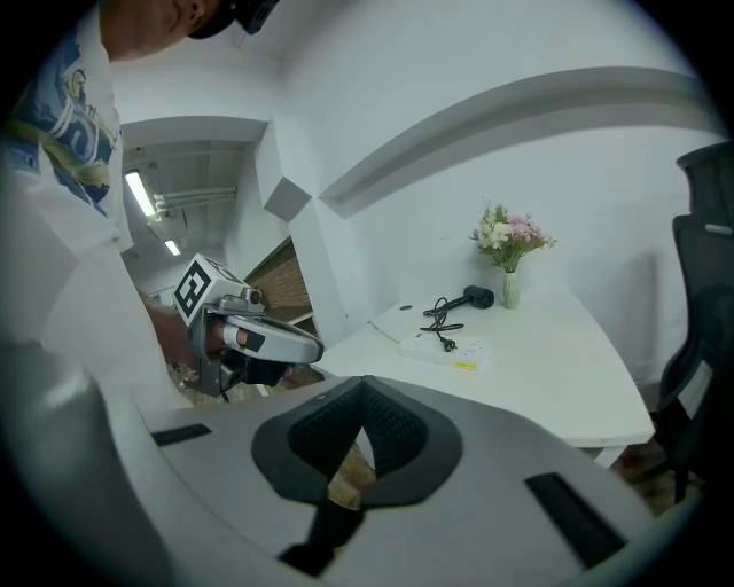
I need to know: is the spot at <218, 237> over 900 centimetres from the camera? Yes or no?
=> no
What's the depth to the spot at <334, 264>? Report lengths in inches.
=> I'd estimate 40.2 inches.
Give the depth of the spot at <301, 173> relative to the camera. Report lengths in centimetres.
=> I'd say 89.1 centimetres.
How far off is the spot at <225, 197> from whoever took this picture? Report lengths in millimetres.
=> About 2425 millimetres from the camera.
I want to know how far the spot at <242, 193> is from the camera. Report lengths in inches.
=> 85.6 inches, roughly.
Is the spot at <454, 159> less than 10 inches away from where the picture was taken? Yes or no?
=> no
